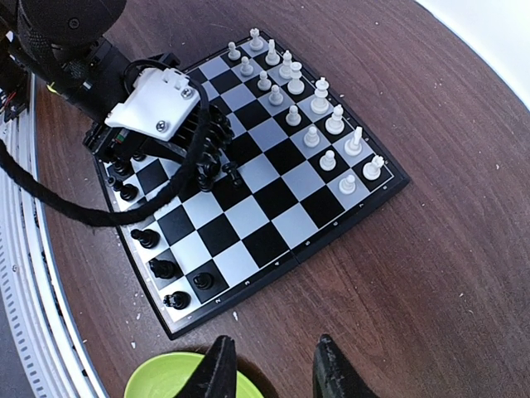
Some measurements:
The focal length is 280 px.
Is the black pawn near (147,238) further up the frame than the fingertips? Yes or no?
Yes.
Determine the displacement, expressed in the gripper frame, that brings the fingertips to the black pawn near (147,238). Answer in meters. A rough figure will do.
Move the gripper 0.12 meters to the left, 0.05 meters down and 0.15 meters forward.
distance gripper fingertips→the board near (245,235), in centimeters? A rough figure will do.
17 centimeters away.
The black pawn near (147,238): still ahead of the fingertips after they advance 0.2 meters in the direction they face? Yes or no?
No
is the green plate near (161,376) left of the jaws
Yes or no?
Yes
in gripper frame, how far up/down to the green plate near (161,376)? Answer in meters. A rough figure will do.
Go 0.16 meters down.
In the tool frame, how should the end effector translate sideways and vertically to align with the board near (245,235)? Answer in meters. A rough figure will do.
The alignment correction needed for the board near (245,235) in the gripper frame is 0.02 meters to the left and 0.05 meters down.
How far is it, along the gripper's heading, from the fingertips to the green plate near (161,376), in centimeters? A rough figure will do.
7 centimeters or so.
